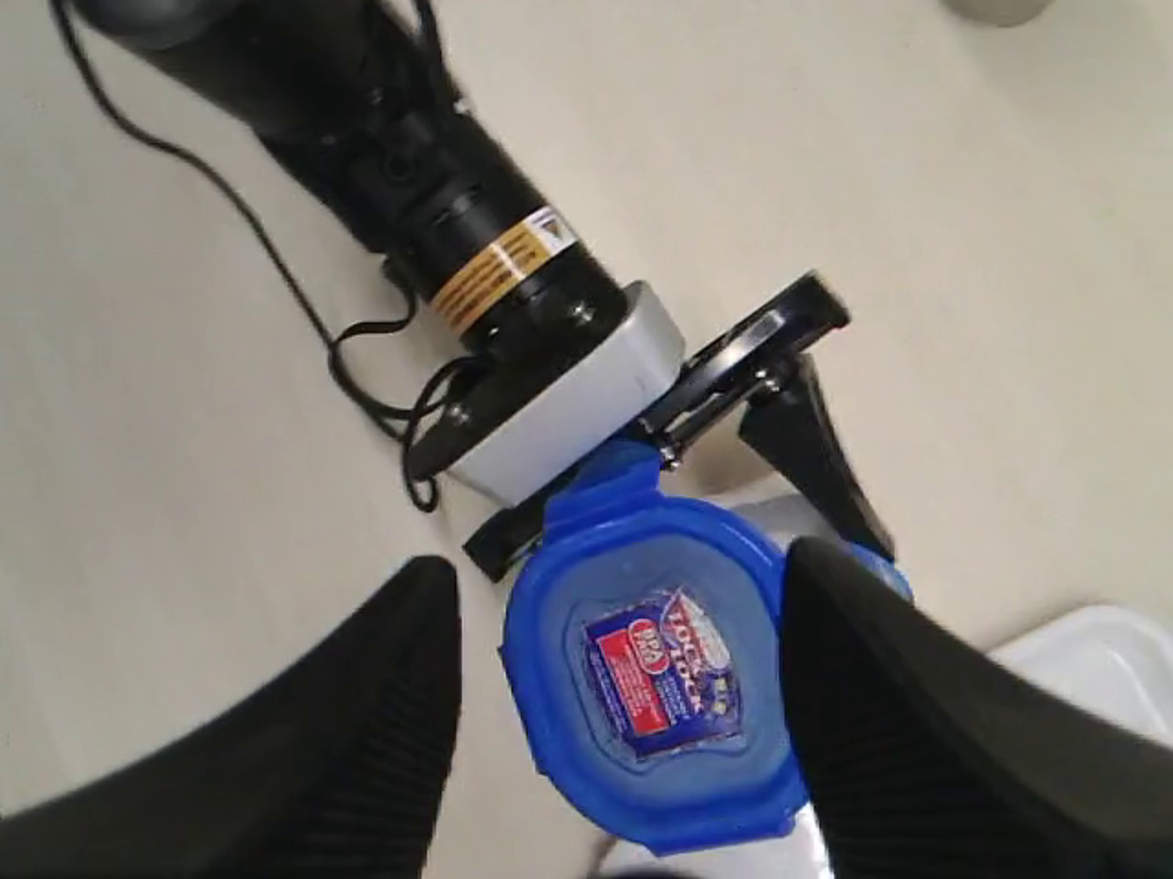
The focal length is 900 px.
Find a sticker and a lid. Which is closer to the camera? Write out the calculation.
Sticker: pixel (526, 246), depth ≈ 25.9 cm
Lid: pixel (646, 605), depth ≈ 17.7 cm
Compare the depths: 17.7 < 25.9
Answer: lid
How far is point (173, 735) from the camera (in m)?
0.37
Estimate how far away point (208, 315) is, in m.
0.41
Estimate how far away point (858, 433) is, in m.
0.40
